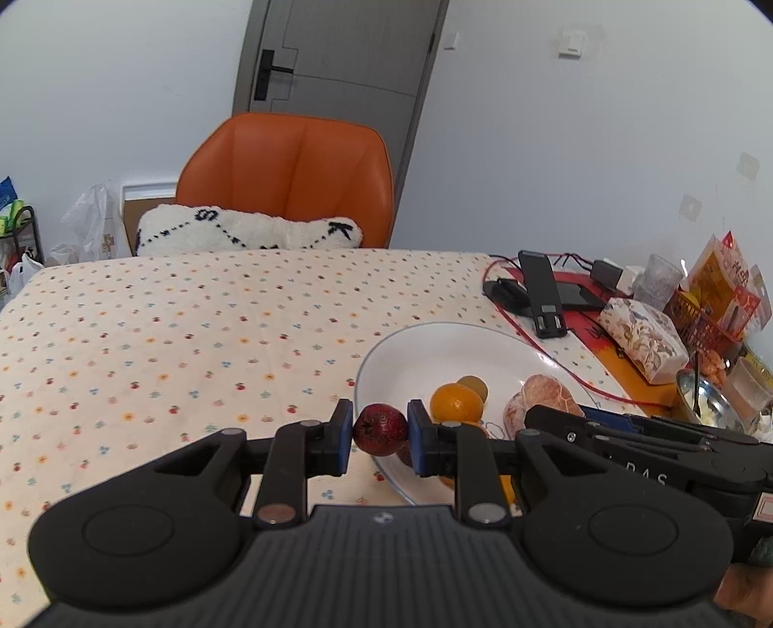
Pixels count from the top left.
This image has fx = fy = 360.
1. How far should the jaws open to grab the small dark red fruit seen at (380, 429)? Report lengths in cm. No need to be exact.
2 centimetres or so.
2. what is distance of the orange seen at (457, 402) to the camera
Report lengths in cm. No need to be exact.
24 centimetres from the camera.
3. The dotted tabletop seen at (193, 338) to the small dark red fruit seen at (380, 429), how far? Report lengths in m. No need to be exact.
~0.22 metres
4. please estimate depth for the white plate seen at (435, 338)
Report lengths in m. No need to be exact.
0.31 metres or so.
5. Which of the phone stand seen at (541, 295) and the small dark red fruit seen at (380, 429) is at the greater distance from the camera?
The phone stand is farther.
